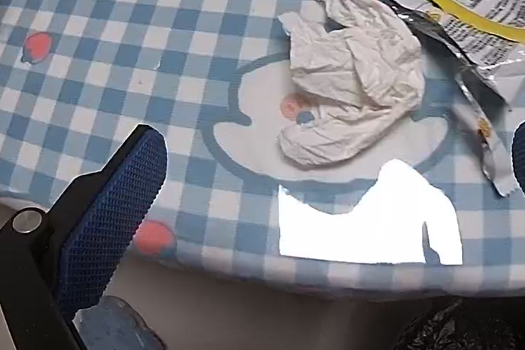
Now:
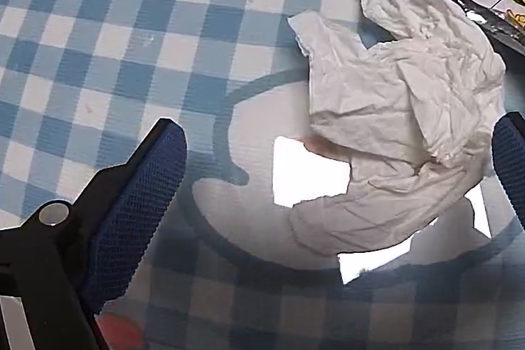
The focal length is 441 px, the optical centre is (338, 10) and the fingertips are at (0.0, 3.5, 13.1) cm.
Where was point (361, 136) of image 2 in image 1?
[324, 86]
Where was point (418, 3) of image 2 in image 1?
[362, 6]
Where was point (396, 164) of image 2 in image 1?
[348, 107]
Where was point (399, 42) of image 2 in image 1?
[348, 29]
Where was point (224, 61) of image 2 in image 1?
[235, 48]
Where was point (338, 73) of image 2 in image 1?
[308, 46]
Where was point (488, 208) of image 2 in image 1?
[415, 142]
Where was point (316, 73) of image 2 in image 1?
[295, 45]
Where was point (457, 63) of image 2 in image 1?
[385, 41]
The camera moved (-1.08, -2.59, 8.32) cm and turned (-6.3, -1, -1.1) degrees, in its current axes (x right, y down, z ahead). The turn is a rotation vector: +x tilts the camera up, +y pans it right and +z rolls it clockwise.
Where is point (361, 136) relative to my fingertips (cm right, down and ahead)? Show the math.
In image 1: (324, 86)
Lens distortion: small
Without the rotation = (324, 86) rotated by (6.3, 1, 1.1) degrees = (331, 37)
Shift in y = 37 - 136 = -99 px
Pixels from centre = 37 - 10 = 27 px
Depth = (focal length * move down - pixels from centre * move ahead) / shift = (441 * (-2.59) - 27 * 8.32) / (-99) = (-1142.19 - 224.64) / (-99) = -1366.83 / (-99) = 13.8 cm
Right of the camera = (x - centre x) * depth / focal length = (361 - 338) * 13.8 / 441 = 0.7 cm
Down from the camera = (y - centre y) * depth / focal length = (136 - 10) * 13.8 / 441 = 3.9 cm
Offset = (right, down, depth) - fingertips = (0.7, 3.9, 13.8) - (0.0, 3.5, 13.1) = (0.7, 0.4, 0.7) cm
If I closed now, would that point be between the fingertips? yes
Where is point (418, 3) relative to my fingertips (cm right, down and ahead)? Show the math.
In image 1: (362, 6)
Lens distortion: small
Without the rotation = (362, 6) rotated by (6.3, 1, 1.1) degrees = (370, -42)
Shift in x = 370 - 418 = -48 px
Pixels from centre = 370 - 338 = 32 px
Depth = (focal length * move right - pixels from centre * move ahead) / shift = (441 * (-1.08) - 32 * 8.32) / (-48) = (-476.28 - 266.24) / (-48) = -742.52 / (-48) = 15.5 cm
Right of the camera = (x - centre x) * depth / focal length = (418 - 338) * 15.5 / 441 = 2.8 cm
Down from the camera = (y - centre y) * depth / focal length = (3 - 10) * 15.5 / 441 = -0.2 cm
Offset = (right, down, depth) - fingertips = (2.8, -0.2, 15.5) - (0.0, 3.5, 13.1) = (2.8, -3.7, 2.4) cm
If I closed now, would that point be between the fingertips? no
